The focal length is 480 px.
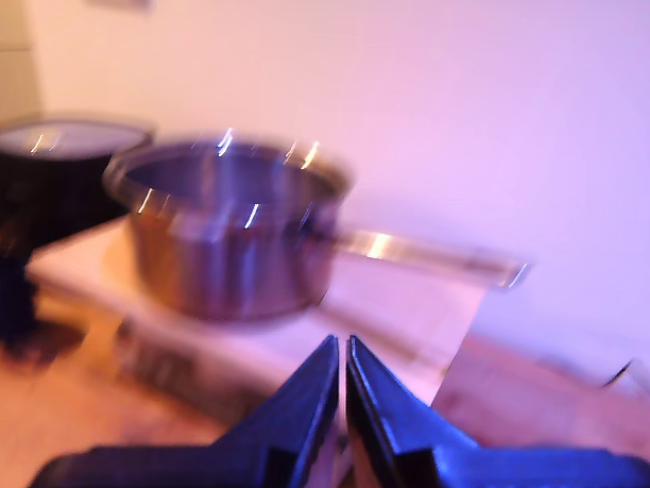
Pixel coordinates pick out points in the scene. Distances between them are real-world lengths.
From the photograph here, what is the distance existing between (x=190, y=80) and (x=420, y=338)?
1.862 ft

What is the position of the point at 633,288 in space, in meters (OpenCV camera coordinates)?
(0.385, 0.056, 0.600)

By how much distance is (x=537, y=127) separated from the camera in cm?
58.3

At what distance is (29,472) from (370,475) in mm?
493

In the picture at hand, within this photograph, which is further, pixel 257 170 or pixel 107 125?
pixel 107 125

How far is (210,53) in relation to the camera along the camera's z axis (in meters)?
0.75

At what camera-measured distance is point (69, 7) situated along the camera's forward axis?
2.779 feet

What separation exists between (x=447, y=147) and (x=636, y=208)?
0.23 m

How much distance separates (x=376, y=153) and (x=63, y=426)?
0.50 m

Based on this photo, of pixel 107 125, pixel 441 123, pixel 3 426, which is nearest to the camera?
pixel 3 426

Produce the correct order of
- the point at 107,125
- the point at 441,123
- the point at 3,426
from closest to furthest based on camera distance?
1. the point at 3,426
2. the point at 441,123
3. the point at 107,125

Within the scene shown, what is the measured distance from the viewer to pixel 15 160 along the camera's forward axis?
68.4 cm

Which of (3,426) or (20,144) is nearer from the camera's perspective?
(3,426)

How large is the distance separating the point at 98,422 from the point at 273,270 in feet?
0.88

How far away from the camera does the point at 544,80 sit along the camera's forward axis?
562 millimetres

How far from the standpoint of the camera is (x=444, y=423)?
0.09m

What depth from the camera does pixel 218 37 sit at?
2.420ft

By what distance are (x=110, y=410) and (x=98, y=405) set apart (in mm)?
18

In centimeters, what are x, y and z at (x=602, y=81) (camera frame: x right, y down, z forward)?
(30.9, -18.2, 53.7)

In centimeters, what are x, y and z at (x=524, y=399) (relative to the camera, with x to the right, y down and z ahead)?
(24.9, 19.5, 60.3)

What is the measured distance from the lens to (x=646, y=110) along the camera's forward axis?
528mm

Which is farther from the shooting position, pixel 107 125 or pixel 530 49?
pixel 107 125

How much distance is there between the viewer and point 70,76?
2.976 feet
